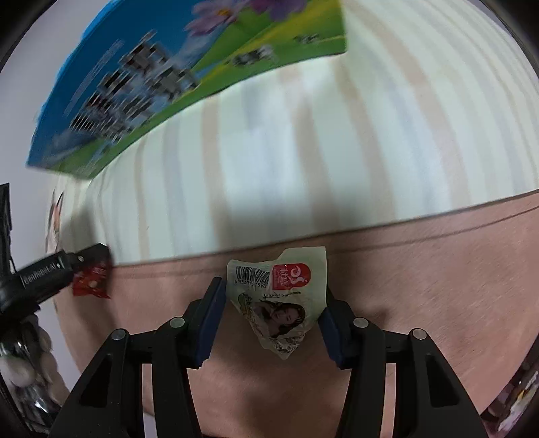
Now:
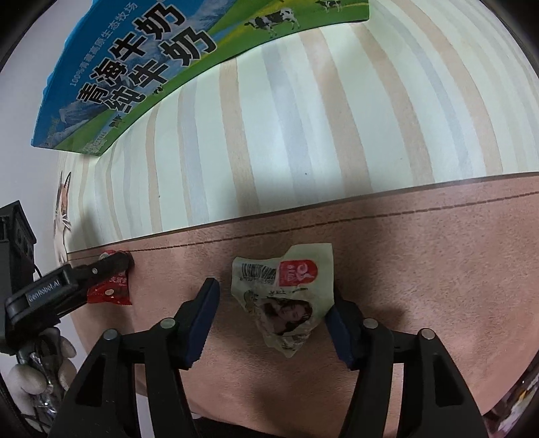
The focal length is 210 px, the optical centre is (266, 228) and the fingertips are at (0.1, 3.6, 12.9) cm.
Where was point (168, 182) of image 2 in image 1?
[155, 214]
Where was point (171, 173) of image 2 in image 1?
[158, 206]
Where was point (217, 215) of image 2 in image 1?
[199, 248]
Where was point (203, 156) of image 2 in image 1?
[187, 193]
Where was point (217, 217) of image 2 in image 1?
[199, 250]
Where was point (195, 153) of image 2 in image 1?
[180, 189]
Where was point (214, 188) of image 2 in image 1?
[196, 221]
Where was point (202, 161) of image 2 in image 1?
[186, 198]
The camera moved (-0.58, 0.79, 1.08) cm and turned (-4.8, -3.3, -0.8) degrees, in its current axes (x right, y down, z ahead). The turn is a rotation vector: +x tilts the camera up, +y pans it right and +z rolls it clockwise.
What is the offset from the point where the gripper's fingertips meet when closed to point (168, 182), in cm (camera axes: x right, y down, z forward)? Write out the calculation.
In image 1: (155, 214)
Lens distortion: too large to triangulate
Depth by eye ≈ 12.1 cm
Right of the camera ≈ -6.2 cm
Down from the camera ≈ -2.9 cm
From the fingertips = (right, down, depth) - fingertips = (-6.2, -2.9, 12.1) - (0.1, 3.6, 12.9) = (-6.3, -6.5, -0.8) cm
Between the fingers? no
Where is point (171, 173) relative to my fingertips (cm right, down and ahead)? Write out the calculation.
In image 1: (158, 206)
Lens distortion: too large to triangulate
Depth by eye ≈ 12.0 cm
Right of the camera ≈ -6.0 cm
Down from the camera ≈ -3.5 cm
From the fingertips = (right, down, depth) - fingertips = (-6.0, -3.5, 12.0) - (0.1, 3.6, 12.9) = (-6.1, -7.1, -0.9) cm
Between the fingers? no
